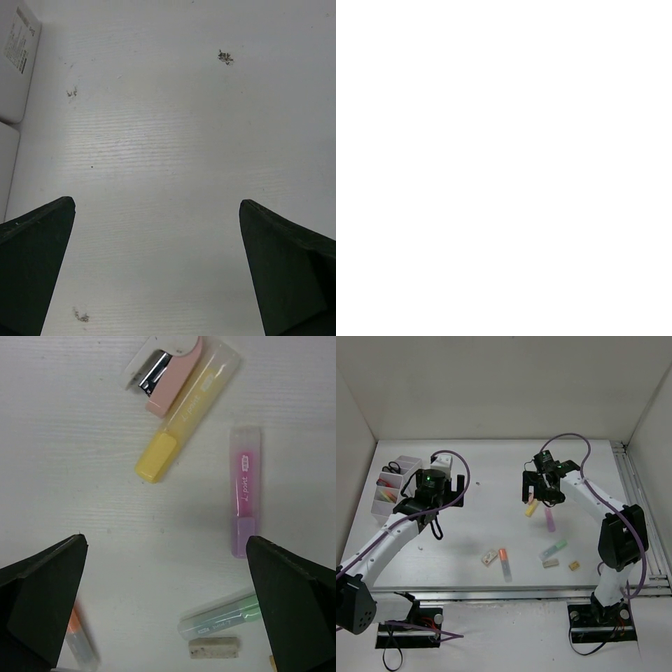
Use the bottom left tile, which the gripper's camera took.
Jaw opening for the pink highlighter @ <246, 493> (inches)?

Around 0.9 in.

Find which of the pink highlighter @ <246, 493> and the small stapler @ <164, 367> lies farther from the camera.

The pink highlighter.

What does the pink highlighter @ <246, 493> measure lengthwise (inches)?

Around 4.4 in.

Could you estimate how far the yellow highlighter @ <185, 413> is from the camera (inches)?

Around 8.0 in.

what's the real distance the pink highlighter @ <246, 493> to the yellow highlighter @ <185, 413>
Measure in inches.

Around 3.1 in.

